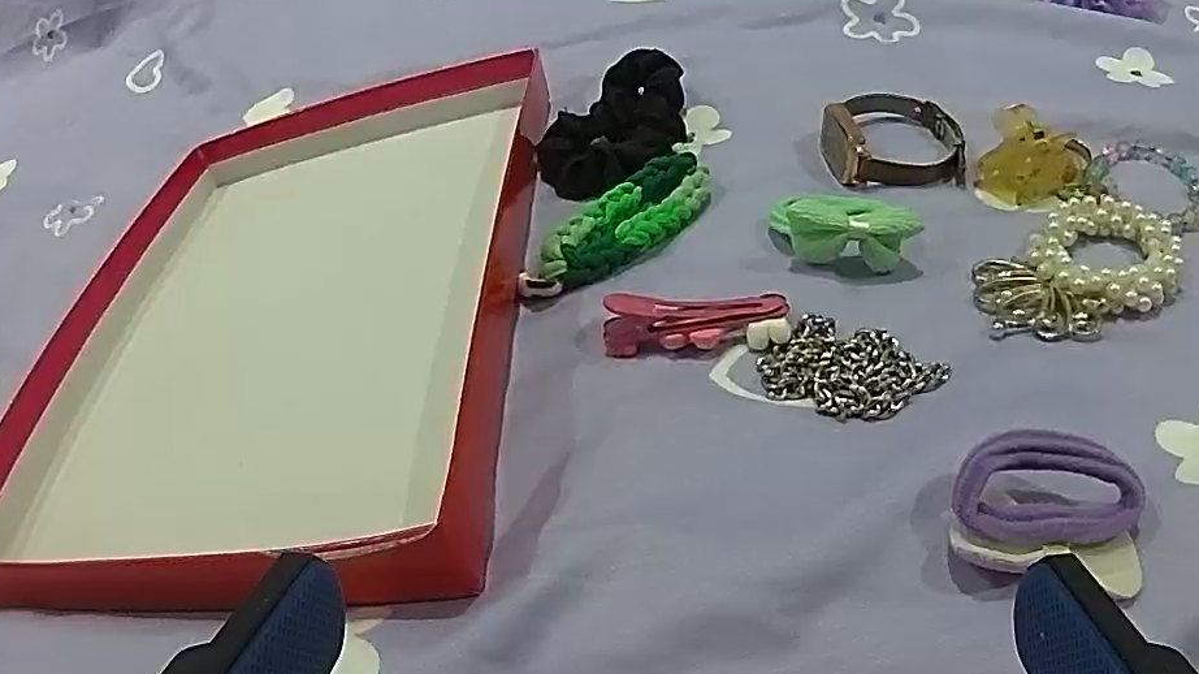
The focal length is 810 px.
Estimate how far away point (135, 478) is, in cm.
24.1
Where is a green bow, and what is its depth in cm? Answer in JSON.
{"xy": [821, 224], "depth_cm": 26.7}
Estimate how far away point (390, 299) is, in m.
0.293
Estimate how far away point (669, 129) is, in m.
0.338
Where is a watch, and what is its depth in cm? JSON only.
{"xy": [843, 142], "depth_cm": 31.4}
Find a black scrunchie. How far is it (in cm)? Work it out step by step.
Location: (633, 124)
Opposite edges: (546, 184), (682, 75)
Span in pixels = sqrt((682 - 546)^2 + (184 - 75)^2) = 174 px
Physical span ≈ 7.9 cm
Depth = focal length * physical span / span in pixels = 810 * 7.9 / 174 = 36.8 cm
